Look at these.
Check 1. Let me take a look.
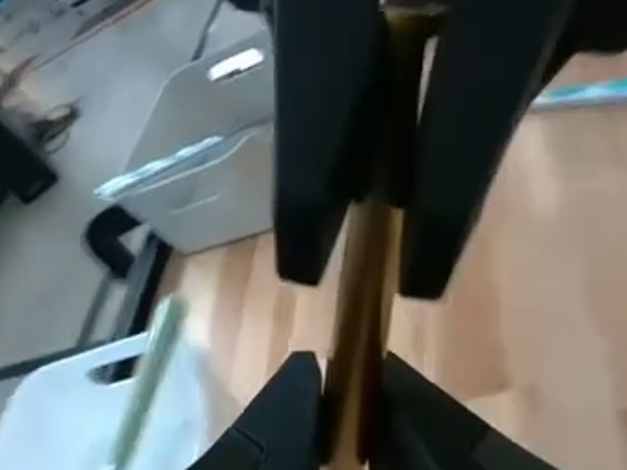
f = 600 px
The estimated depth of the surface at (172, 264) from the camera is 53.2 centimeters.
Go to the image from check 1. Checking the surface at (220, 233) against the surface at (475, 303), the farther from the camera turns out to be the surface at (220, 233).
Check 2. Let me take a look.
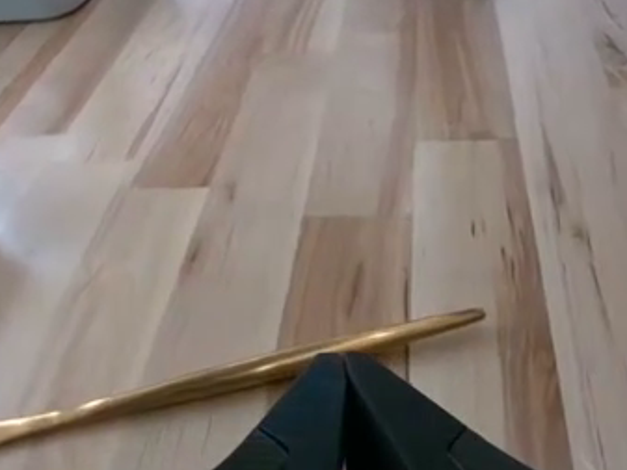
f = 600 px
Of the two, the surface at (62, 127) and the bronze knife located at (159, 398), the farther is the surface at (62, 127).
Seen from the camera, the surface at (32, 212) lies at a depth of 26.7 centimeters.
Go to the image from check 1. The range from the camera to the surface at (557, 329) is 30.9 centimeters.
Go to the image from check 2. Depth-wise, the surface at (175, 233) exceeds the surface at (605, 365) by 6.5 centimeters.
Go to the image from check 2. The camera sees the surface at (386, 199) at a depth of 24.7 centimeters.
